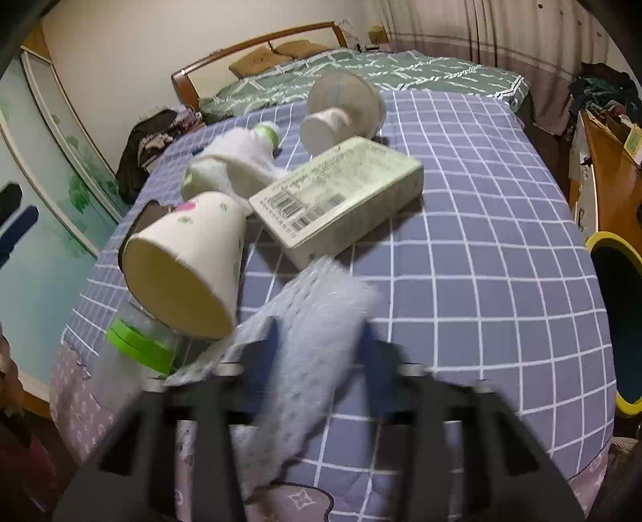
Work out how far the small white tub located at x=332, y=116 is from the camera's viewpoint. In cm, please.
20.5 centimetres
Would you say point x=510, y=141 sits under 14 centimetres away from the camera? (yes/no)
no
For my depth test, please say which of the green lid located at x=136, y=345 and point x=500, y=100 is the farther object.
point x=500, y=100
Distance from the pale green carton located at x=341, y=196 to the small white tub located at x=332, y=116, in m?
0.108 metres
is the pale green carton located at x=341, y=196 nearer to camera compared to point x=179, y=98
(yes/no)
yes
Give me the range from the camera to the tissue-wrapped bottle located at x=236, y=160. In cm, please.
18.9 centimetres
